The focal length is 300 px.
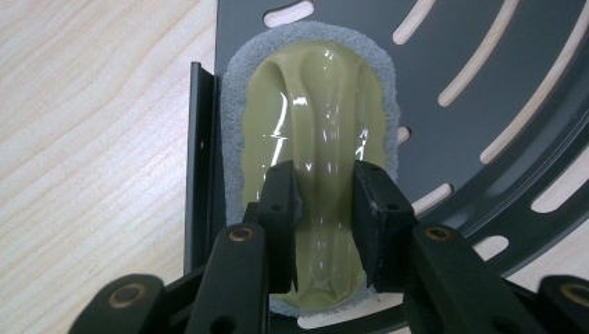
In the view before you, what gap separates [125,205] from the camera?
15.9cm

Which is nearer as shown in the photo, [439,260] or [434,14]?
[439,260]

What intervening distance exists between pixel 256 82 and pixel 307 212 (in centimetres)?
4.9

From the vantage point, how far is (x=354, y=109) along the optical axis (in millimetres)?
103

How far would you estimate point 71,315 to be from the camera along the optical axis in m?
0.166

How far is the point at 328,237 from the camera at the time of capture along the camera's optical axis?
104 millimetres

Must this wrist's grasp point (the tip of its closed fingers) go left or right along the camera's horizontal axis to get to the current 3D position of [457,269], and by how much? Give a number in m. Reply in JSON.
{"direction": "right", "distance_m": 0.023}

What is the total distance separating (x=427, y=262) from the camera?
63mm

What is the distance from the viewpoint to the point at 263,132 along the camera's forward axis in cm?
11.1

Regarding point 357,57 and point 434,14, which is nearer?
point 357,57

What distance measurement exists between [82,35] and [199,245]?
0.115 metres

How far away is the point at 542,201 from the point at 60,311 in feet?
0.910

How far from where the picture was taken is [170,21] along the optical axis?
0.475 ft

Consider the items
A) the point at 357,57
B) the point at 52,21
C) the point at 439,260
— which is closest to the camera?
the point at 439,260

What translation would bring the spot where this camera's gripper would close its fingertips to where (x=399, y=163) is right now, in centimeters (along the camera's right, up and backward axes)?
(4.7, 0.9, -5.0)

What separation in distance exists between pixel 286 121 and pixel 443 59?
105 millimetres

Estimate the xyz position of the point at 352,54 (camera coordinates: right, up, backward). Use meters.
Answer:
(0.020, 0.039, -0.105)

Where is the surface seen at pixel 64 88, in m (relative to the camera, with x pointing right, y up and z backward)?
(-0.113, 0.039, -0.147)

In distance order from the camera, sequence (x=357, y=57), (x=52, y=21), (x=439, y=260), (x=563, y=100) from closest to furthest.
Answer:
(x=439, y=260)
(x=357, y=57)
(x=52, y=21)
(x=563, y=100)

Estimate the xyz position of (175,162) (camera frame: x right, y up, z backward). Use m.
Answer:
(-0.062, 0.003, -0.156)

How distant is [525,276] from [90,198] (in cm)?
25.1

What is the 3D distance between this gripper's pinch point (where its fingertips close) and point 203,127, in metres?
0.053

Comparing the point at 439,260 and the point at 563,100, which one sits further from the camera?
the point at 563,100

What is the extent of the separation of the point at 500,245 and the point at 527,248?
0.126 feet

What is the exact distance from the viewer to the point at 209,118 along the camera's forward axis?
12.6 centimetres

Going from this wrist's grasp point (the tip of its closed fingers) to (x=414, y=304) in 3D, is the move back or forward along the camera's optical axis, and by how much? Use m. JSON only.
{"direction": "back", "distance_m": 0.041}

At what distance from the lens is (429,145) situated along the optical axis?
16.3 centimetres
